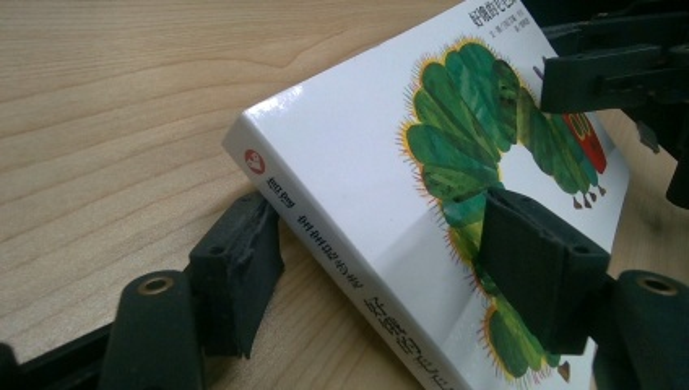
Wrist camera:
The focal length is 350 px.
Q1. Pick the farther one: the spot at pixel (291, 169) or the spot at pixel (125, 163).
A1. The spot at pixel (125, 163).

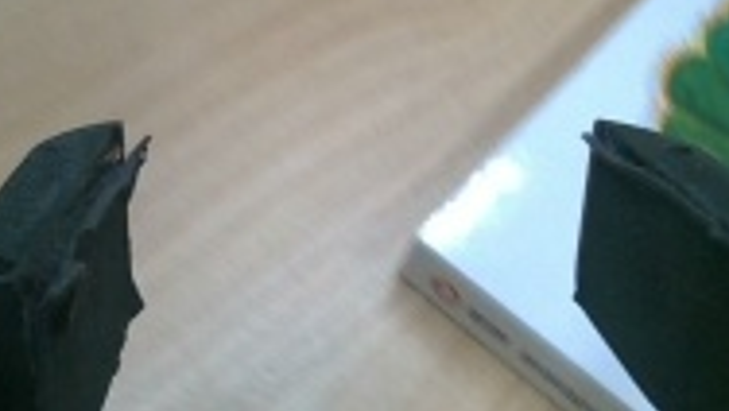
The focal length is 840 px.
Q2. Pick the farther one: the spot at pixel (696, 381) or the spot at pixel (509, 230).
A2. The spot at pixel (509, 230).

